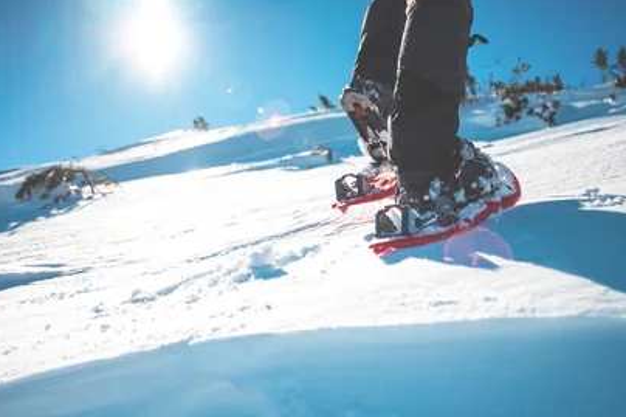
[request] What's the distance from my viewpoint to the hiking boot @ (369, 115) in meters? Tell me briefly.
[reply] Roughly 1.68 m.
